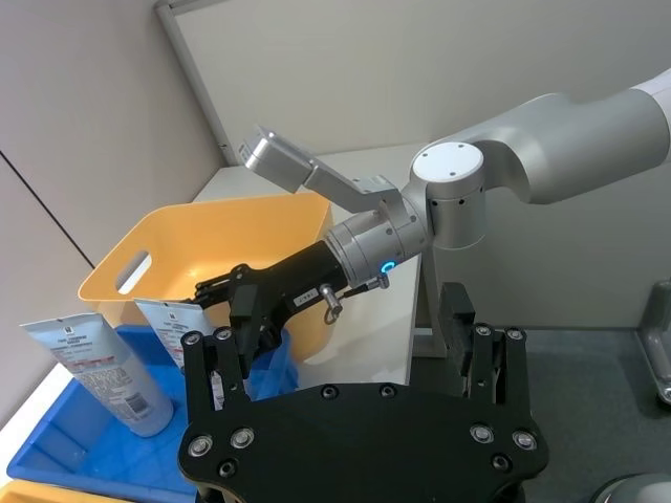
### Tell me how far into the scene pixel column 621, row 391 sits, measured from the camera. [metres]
1.048 m

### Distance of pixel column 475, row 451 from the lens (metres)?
0.108 m

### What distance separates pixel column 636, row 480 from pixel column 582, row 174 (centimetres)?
81.4 cm

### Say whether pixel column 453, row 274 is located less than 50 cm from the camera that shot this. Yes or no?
no

